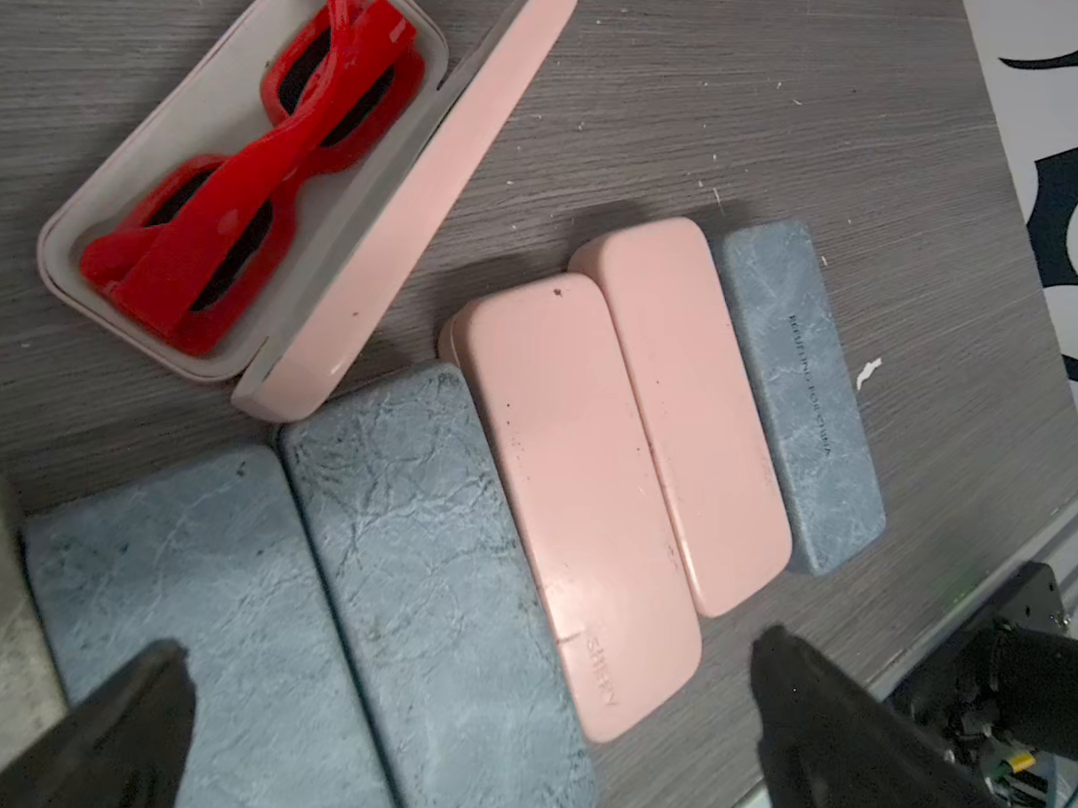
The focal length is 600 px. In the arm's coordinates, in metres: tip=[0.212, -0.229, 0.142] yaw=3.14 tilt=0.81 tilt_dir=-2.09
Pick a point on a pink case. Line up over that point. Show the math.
Pink case: pixel (409, 192)
Going straight down, the gripper lands at: (317, 583)
Gap right in the image ≈ 0.007 m
Gap up in the image ≈ 0.096 m
Image right, in the arm's axes = (cos(yaw), sin(yaw)) = (cos(3.14), sin(3.14)) = (-1.000, 0.002)
Image up, in the arm's axes = (-sin(yaw), cos(yaw)) = (-0.002, -1.000)
Move = gap right * image right + gap up * image up = 0.007 * (-1.000, 0.002) + 0.096 * (-0.002, -1.000) = (-0.007, -0.096) m
Goal = tip + move = (0.212, -0.229) + (-0.007, -0.096) = (0.205, -0.325) m
Length of the move = sqrt((-0.007)^2 + (-0.096)^2) = 0.096 m
Lined up to begin with (within 0.02 m)? 0.096 >= 0.02, so no
